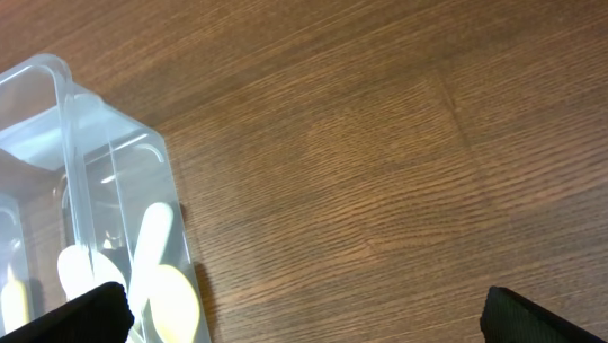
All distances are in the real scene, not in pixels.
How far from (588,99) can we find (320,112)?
0.158 meters

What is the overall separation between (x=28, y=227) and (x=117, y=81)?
0.466 ft

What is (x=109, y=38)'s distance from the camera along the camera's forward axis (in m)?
0.325

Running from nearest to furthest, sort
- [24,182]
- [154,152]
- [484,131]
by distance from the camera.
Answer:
[484,131] → [154,152] → [24,182]

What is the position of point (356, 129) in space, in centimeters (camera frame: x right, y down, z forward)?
(3.5, -2.8, 24.1)

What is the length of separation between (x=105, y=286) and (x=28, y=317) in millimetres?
263

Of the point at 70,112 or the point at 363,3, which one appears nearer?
the point at 70,112

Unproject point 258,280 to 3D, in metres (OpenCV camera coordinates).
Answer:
(-0.029, 0.070, 0.238)

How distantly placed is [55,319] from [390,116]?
20.7 centimetres

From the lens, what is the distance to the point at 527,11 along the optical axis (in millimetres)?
227

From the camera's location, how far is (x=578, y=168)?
0.200 meters

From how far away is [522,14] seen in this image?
22.7 cm

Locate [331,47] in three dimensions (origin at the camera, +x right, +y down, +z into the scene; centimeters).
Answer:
(2.0, -8.8, 26.0)

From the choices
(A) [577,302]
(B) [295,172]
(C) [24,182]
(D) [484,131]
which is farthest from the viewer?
(C) [24,182]

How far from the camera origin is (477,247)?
0.206 meters

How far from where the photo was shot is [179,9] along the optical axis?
0.309 metres

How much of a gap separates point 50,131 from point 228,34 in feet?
0.478

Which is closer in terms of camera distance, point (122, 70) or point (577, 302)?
point (577, 302)

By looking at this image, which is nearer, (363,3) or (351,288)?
(351,288)

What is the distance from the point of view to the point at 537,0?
22.7 cm

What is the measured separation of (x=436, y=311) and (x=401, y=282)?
0.079 ft

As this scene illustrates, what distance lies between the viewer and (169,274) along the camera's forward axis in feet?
0.783

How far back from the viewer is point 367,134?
0.239 m
